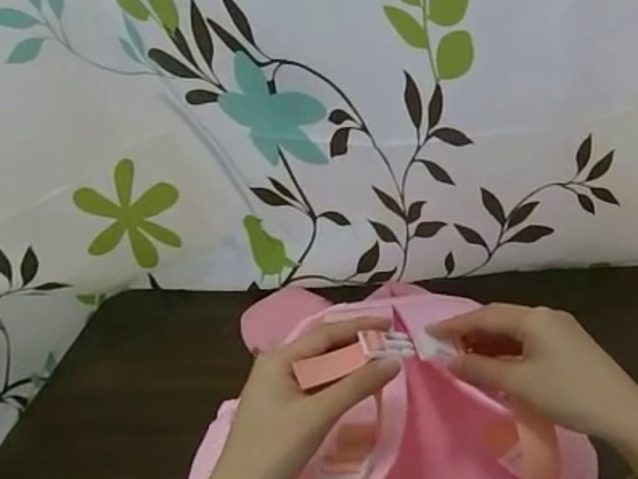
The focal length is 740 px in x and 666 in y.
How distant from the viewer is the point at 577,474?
19.76 inches

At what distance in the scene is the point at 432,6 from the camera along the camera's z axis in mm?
507

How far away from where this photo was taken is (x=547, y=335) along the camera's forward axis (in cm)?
43.6

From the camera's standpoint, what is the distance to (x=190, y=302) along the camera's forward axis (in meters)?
0.886

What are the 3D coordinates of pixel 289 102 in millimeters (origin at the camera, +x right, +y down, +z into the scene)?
(-23, -126, 617)

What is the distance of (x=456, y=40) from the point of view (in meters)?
0.523

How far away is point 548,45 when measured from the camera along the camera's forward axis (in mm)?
513

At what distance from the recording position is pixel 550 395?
41.8 centimetres

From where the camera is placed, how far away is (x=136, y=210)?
74.4 centimetres

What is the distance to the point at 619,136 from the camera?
572mm
